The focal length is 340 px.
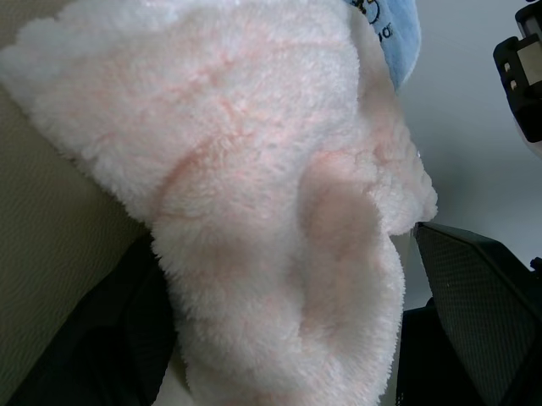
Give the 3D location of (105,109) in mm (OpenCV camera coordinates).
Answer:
(-31, -18, 62)

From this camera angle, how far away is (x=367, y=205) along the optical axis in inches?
3.44

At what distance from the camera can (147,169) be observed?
0.065 meters

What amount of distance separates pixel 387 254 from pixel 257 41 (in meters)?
0.057

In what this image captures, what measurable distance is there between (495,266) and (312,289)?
39 millimetres

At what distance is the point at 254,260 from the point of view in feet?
0.218

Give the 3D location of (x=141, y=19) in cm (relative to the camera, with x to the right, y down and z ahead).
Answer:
(-2.6, -3.6, 6.5)

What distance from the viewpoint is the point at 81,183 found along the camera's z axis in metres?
0.071

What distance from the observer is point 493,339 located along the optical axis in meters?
0.066

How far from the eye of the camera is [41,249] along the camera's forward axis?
68 millimetres

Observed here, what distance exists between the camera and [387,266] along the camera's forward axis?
80 millimetres

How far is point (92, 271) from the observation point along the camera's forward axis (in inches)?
2.78

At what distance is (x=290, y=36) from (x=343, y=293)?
0.057 meters

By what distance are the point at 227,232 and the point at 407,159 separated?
0.282 feet

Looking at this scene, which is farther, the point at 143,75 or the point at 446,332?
the point at 446,332

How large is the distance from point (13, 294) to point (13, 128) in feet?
0.106

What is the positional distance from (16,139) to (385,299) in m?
0.083

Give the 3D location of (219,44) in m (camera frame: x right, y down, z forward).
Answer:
(-0.010, -0.030, 0.063)

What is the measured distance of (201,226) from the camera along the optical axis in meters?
0.064
